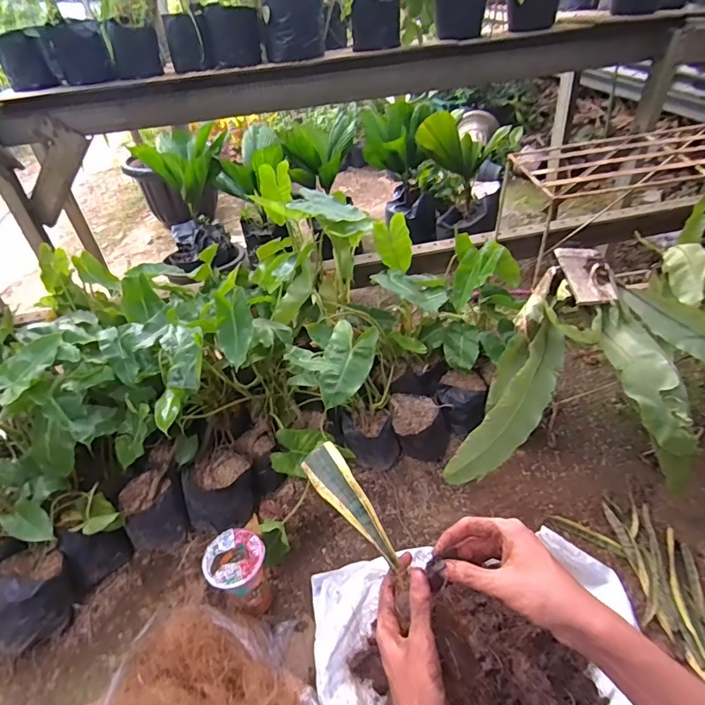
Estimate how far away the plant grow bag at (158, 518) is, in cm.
90.4
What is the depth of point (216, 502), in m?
0.858
